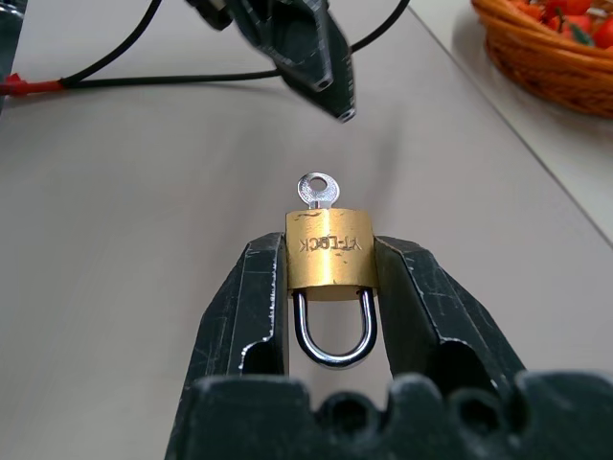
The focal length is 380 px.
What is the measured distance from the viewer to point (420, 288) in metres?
0.071

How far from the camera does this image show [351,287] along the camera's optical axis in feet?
0.315

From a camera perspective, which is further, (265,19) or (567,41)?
(567,41)

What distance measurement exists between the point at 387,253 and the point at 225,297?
0.138 ft

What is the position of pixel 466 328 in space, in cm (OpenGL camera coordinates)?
(2.8, -1.7, -6.5)

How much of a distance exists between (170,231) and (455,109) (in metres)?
0.255

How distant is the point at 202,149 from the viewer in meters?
0.262

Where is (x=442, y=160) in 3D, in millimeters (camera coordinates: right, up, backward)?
(104, 52, -285)

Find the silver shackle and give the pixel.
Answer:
[335,335]

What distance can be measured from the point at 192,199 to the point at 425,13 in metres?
0.357

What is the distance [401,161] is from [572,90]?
0.563 feet

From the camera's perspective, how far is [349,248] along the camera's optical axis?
0.321ft

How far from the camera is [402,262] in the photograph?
0.081 m

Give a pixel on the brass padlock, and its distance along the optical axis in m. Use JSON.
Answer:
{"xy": [328, 253], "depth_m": 0.097}

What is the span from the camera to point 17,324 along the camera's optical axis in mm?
181

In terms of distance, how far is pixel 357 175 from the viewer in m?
0.265

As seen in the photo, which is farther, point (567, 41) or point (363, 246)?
point (567, 41)

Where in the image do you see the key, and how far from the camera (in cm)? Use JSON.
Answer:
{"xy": [316, 188], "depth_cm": 11.3}

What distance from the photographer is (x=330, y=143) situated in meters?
0.280

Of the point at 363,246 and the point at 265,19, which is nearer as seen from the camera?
the point at 363,246
